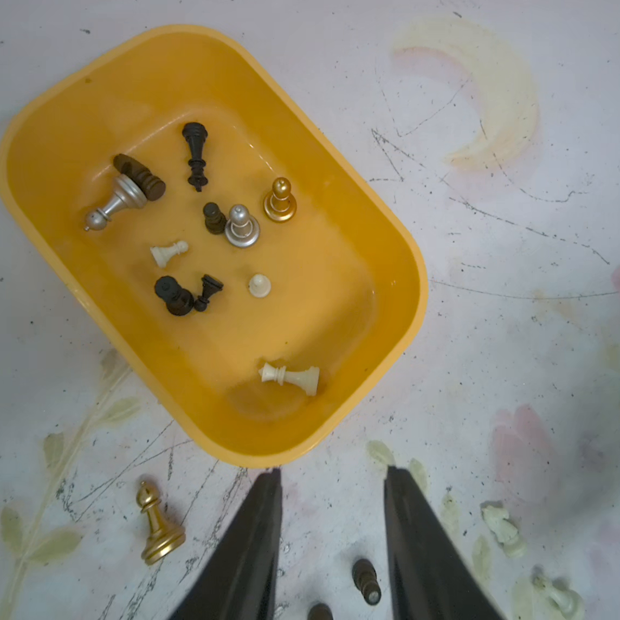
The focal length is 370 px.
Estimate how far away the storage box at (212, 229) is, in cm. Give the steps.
Physical size ≈ 24.5 cm
Edges: (80, 70), (357, 404)
Size in pixels = sqrt((357 - 80)^2 + (404 - 70)^2) = 434 px
Depth = focal length * physical size / size in pixels = 370 * 24.5 / 434 = 20.9 cm
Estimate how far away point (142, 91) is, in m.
0.249
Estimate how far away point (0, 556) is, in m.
0.217
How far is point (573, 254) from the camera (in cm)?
31.8
